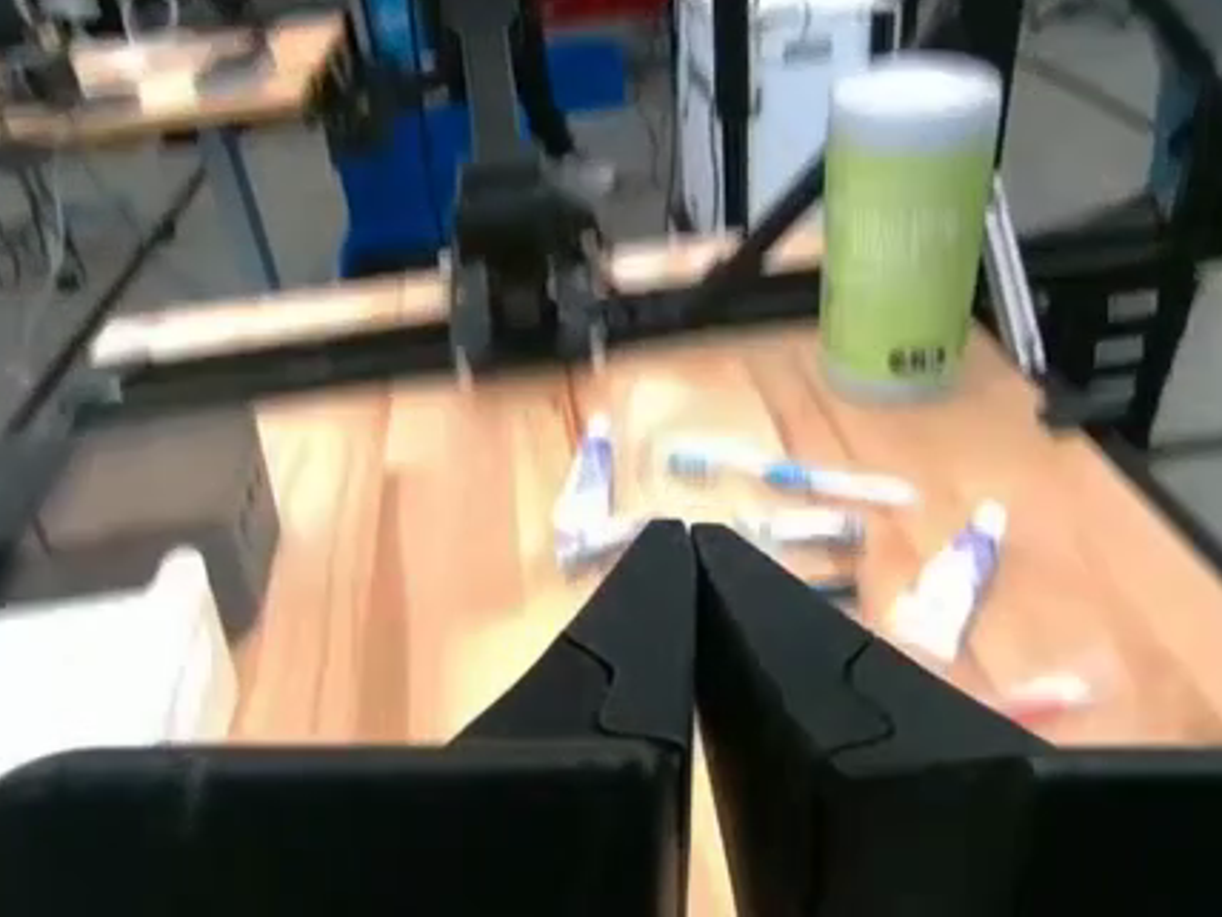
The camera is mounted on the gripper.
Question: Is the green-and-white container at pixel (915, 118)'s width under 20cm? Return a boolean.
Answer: true

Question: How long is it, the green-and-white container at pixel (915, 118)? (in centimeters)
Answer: 23.3cm

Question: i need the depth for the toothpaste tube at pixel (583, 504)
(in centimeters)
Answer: 59.1cm

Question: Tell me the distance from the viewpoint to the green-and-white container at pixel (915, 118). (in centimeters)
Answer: 55.3cm

